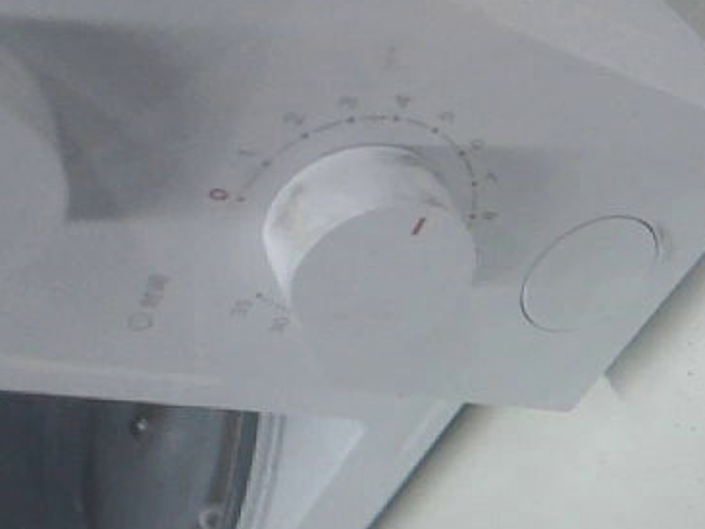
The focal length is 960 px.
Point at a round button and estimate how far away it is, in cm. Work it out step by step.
Pixel: (592, 274)
Edge pixels: (524, 313), (653, 236)
Apparent size = sqrt((653 - 524)^2 + (313 - 236)^2) = 150 px
Actual size: about 3.5 cm
Distance = focal length * actual size / apparent size = 960 * 3.5 / 150 = 22.4 cm
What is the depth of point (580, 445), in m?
0.285
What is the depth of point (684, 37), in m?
0.248
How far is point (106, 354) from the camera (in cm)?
18.6
